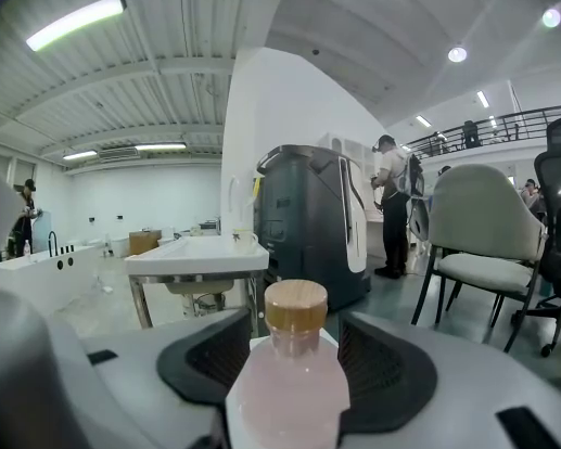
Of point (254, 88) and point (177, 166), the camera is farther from point (177, 166).
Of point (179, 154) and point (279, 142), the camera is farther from point (179, 154).
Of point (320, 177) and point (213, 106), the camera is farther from point (213, 106).
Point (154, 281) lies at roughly 0.45 meters from the camera.
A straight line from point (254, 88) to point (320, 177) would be 1.13 meters long.
